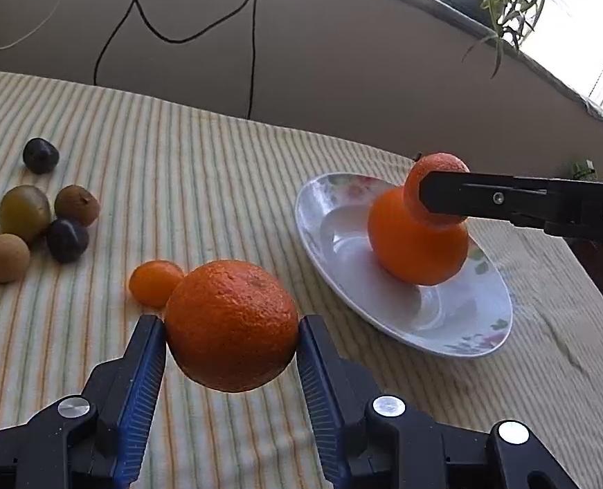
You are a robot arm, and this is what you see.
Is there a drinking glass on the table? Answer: No, there is not.
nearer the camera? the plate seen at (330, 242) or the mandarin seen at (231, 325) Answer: It looks like the mandarin is nearer.
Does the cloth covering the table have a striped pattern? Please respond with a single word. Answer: Yes
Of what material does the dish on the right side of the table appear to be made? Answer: Glazed ceramic or porcelain
